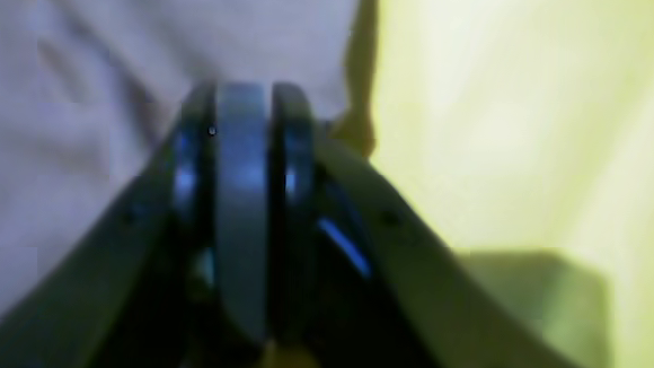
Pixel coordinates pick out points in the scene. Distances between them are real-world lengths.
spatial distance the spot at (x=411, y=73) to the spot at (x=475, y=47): 0.7 inches
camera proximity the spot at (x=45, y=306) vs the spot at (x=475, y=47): the spot at (x=45, y=306)
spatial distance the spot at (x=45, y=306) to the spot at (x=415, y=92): 4.6 inches
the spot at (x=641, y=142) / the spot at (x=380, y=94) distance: 2.5 inches
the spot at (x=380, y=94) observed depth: 6.4 inches
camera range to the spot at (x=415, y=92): 6.4 inches
